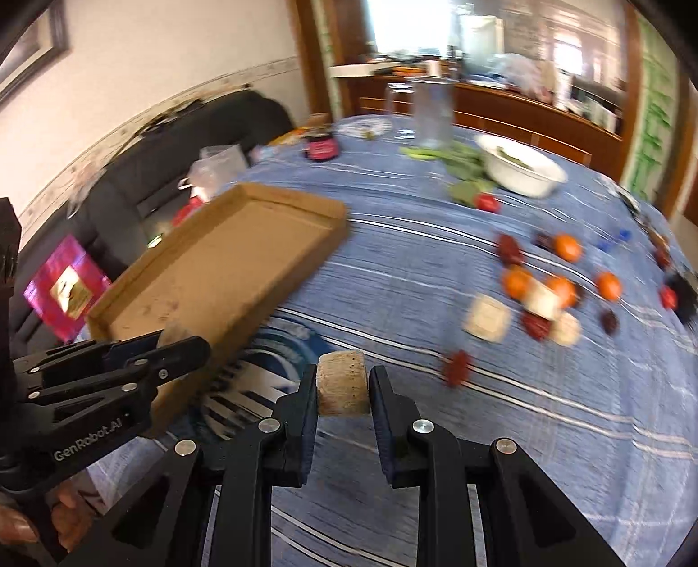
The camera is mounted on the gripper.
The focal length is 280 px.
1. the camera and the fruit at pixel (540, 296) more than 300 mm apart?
No.
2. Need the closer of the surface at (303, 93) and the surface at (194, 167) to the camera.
surface at (194, 167)
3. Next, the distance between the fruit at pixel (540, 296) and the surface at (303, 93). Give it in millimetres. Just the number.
1730
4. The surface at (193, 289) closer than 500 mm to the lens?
Yes.
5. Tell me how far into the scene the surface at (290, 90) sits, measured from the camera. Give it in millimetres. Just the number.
1336
